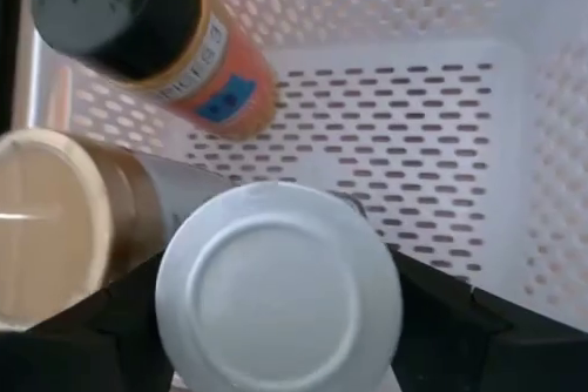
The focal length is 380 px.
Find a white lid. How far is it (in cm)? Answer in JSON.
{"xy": [281, 298], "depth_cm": 7.0}
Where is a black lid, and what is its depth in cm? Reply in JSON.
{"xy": [119, 22], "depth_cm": 9.9}
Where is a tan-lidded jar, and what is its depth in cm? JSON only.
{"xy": [74, 207], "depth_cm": 9.7}
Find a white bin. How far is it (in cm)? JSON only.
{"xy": [445, 120], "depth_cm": 16.9}
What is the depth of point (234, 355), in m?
0.070
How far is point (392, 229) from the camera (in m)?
0.173
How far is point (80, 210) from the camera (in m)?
0.097
